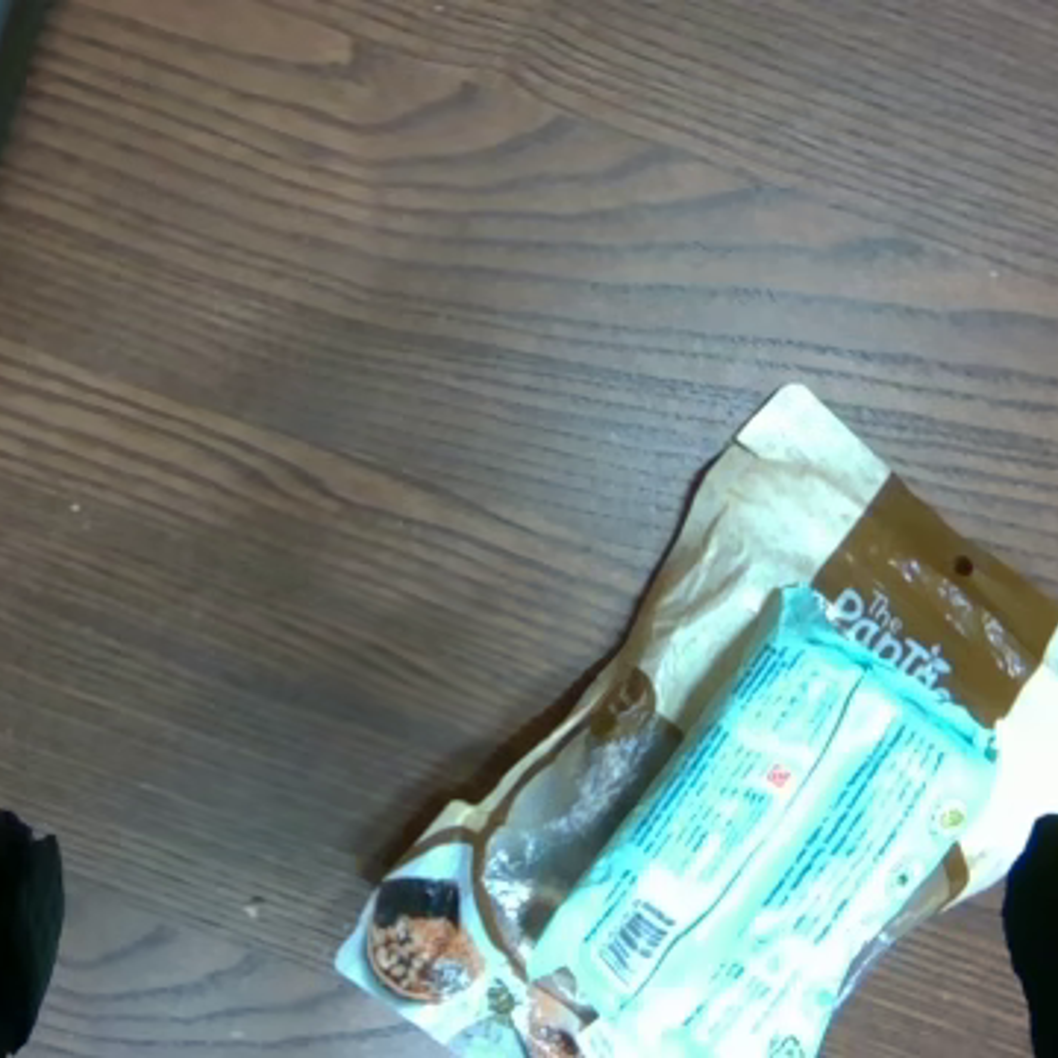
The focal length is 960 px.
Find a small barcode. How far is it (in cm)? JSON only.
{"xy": [636, 941], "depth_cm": 25.6}
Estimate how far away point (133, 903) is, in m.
0.31
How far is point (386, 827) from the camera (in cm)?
30.5
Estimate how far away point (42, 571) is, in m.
0.30
